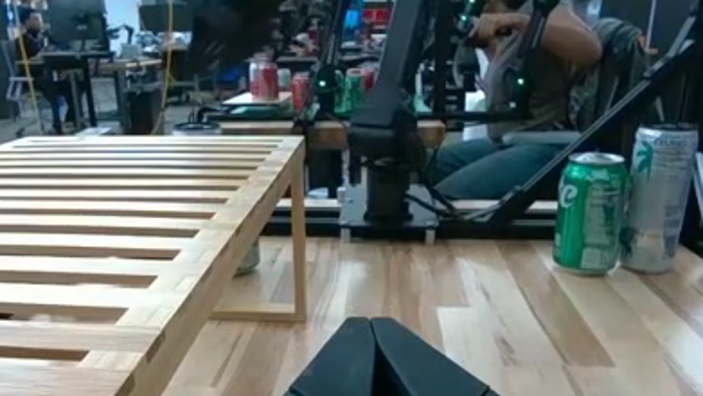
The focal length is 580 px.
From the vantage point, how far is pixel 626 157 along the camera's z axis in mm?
711

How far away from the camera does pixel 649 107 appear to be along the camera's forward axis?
71.4cm

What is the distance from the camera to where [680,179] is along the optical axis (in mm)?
612

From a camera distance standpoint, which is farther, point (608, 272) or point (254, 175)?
point (608, 272)

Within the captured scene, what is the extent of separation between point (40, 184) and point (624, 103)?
0.64 meters

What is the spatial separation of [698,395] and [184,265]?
39.6 centimetres

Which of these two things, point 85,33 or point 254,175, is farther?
point 85,33

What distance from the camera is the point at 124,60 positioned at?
16.259ft

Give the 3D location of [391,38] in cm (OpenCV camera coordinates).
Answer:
(4.8, -19.8, 75.1)

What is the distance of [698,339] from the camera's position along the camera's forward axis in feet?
1.65

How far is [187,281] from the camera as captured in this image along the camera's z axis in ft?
0.63

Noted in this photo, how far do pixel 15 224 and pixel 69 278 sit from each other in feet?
0.24

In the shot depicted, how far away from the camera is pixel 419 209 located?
79.6 cm

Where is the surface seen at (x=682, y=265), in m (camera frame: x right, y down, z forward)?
(0.369, 0.077, 0.665)

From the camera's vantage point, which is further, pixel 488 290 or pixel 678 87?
pixel 678 87

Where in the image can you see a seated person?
(524, 31)

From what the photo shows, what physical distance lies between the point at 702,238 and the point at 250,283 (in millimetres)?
526

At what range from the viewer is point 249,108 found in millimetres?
1973
